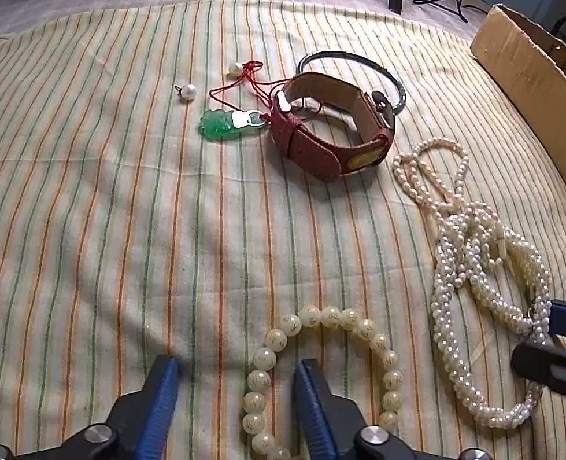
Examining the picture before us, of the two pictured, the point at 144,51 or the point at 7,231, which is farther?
the point at 144,51

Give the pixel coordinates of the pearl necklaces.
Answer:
(443, 282)

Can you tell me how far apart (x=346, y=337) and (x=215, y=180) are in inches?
3.28

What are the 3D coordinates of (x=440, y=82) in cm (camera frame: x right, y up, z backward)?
(12.6, 11.7, -24.4)

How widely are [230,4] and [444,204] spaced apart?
225 mm

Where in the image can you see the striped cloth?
[1,229]

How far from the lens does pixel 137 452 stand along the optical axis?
0.202 feet

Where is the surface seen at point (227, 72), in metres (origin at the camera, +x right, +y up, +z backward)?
(-0.030, 0.094, -0.196)

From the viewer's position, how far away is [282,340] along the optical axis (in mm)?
117

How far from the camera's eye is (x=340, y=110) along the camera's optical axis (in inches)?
7.58

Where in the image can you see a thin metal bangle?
(348, 56)

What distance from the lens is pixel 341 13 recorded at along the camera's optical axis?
0.272 metres

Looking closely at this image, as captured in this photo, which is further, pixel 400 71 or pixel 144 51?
pixel 400 71

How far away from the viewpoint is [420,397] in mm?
119

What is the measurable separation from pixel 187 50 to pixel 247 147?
9.6 cm

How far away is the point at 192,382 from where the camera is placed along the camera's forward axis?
107 mm

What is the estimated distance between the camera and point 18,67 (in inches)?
6.96

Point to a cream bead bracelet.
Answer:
[329,315]

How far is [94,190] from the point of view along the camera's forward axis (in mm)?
136

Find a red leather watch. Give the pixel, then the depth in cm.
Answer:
(319, 154), 15.1 cm

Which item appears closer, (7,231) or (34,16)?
(7,231)

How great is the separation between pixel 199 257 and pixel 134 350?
42 millimetres
